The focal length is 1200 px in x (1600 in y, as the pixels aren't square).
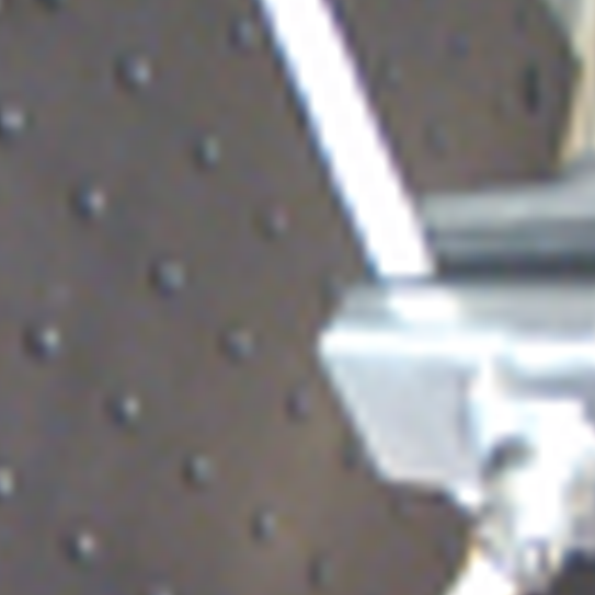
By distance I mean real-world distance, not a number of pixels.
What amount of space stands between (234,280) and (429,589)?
0.343 feet

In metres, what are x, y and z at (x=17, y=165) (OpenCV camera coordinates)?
(-0.058, -0.021, 0.243)

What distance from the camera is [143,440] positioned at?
26.9cm

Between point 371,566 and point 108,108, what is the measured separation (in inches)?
5.00

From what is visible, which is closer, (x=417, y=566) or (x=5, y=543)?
(x=5, y=543)

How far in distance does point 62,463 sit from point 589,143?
0.760 ft

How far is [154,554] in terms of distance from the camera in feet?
0.893

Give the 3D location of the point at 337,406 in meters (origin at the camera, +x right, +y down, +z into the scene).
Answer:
(0.011, 0.021, 0.317)

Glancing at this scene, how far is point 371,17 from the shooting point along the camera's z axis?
1.060 ft

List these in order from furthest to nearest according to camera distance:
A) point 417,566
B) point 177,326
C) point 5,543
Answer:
point 417,566, point 177,326, point 5,543

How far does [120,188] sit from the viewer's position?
263 mm

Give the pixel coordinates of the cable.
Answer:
(268, 5)

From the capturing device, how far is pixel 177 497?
0.276 meters

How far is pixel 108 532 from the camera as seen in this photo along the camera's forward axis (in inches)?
10.32

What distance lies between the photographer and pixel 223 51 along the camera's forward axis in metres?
0.284

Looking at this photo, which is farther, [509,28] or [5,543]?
[509,28]

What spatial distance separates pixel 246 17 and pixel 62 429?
0.089 m

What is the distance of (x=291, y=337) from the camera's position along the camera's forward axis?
0.995 feet
